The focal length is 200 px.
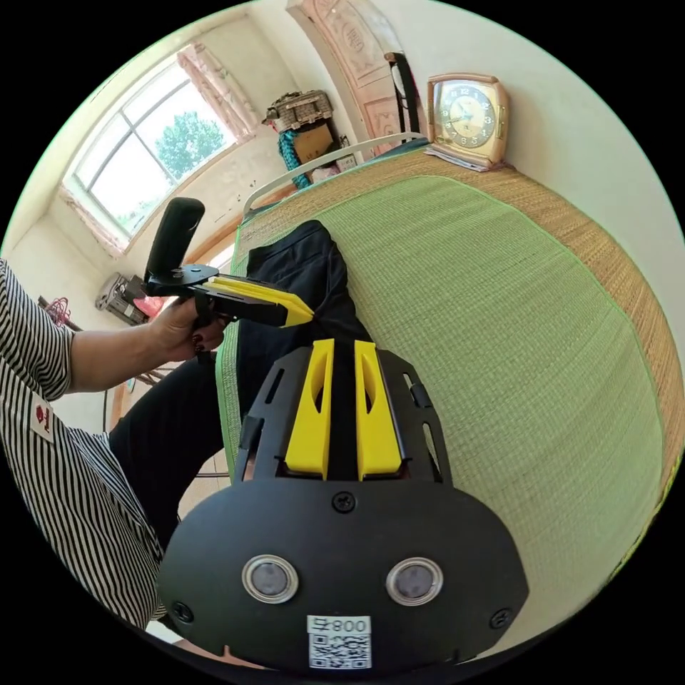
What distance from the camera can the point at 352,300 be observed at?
0.968ft

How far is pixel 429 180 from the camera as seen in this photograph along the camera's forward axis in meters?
0.438

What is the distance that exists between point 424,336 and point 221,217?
327.8 centimetres

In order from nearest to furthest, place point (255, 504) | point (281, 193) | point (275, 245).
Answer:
point (255, 504) < point (275, 245) < point (281, 193)

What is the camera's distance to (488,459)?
0.168 meters

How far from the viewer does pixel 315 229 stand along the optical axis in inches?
15.68

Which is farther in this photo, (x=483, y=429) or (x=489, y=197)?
(x=489, y=197)

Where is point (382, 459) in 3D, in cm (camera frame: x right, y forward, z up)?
(1.2, 6.2, -3.7)

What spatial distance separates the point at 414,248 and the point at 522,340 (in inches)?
9.47

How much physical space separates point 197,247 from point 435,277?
137.81 inches

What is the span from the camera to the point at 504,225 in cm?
28.7

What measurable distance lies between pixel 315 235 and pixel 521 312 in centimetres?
40.9

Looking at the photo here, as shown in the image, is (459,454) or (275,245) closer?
(459,454)

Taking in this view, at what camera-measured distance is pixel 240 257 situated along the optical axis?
20.30 inches

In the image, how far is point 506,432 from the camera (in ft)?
0.562

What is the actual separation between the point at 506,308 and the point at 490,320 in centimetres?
3.7

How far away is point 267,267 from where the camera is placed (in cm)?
38.7

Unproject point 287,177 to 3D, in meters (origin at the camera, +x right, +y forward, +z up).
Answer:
(-0.233, 0.611, 0.691)

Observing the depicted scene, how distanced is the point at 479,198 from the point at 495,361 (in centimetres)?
43.7

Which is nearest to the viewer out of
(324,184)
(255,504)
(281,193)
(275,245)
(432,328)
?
(255,504)

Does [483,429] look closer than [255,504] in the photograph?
No

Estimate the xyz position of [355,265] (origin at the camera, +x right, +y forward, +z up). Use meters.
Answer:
(0.018, 0.353, 0.155)

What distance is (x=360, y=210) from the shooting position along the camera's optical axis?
44.6 centimetres
